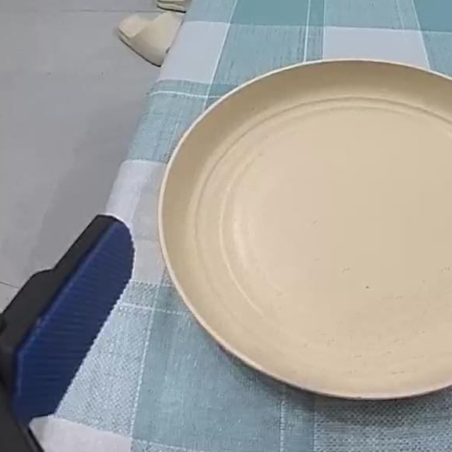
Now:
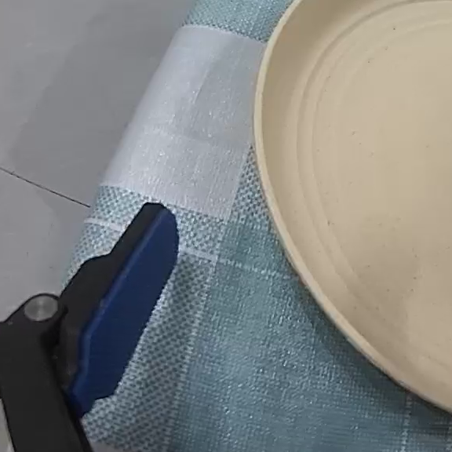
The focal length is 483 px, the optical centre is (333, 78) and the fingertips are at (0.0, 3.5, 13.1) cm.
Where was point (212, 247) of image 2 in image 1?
[151, 303]
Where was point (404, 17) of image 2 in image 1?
[274, 127]
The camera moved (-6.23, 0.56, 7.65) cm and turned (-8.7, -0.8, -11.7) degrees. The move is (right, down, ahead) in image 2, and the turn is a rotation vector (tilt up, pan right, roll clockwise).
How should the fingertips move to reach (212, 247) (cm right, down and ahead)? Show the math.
Match in image 1: (151, 303)
Lens distortion: too large to triangulate
Estimated depth ≈ 13.2 cm
Right of the camera ≈ -3.5 cm
Down from the camera ≈ 4.9 cm
Offset = (right, down, depth) − fingertips = (-3.5, 4.9, 13.2) − (0.0, 3.5, 13.1) = (-3.5, 1.4, 0.1) cm
Between the fingers? maybe
